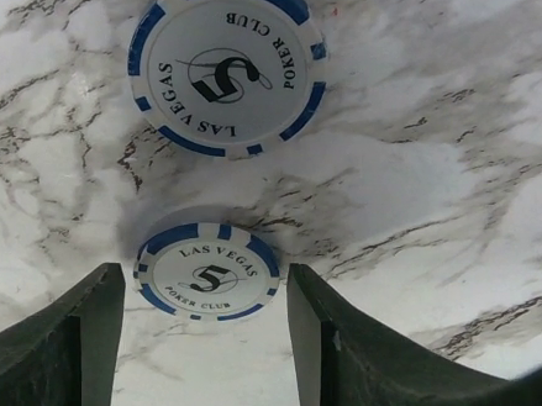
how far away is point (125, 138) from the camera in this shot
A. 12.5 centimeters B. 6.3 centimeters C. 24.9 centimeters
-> A
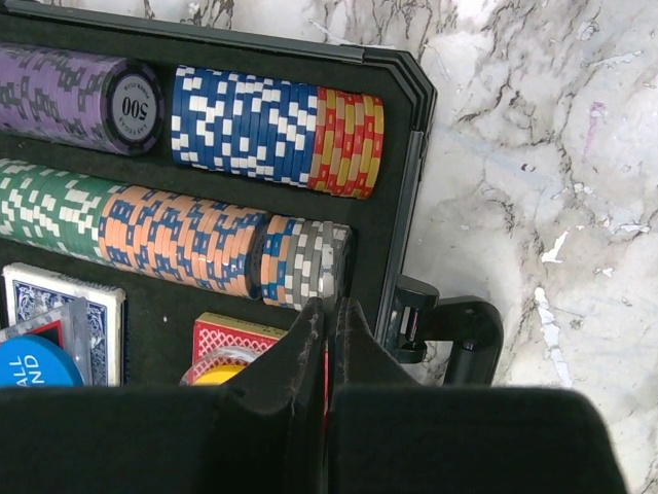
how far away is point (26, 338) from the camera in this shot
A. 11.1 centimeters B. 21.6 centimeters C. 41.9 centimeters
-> B
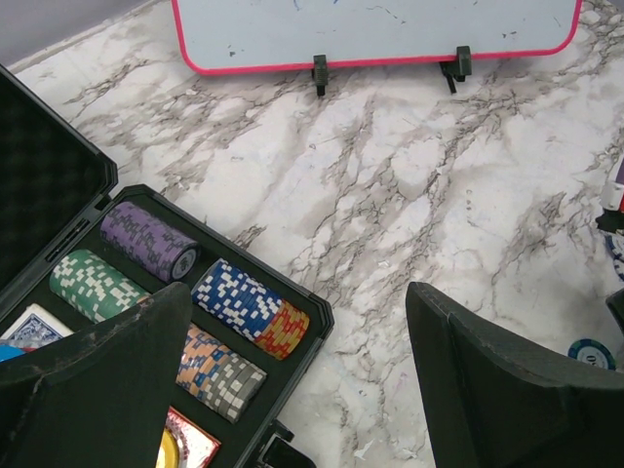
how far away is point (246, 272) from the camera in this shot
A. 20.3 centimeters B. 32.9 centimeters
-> B
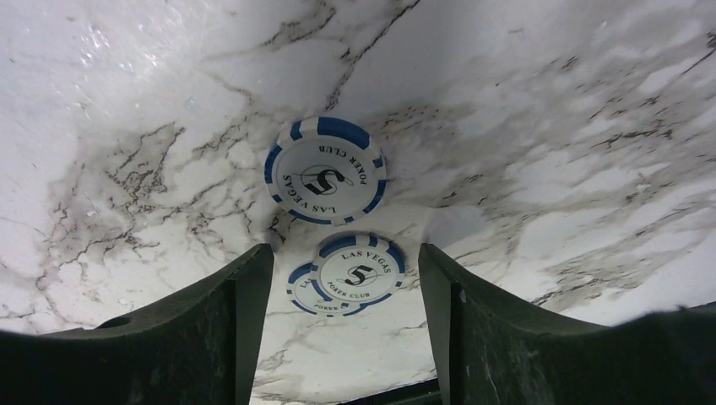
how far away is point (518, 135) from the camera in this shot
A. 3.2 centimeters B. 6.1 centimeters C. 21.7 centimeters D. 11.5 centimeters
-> D
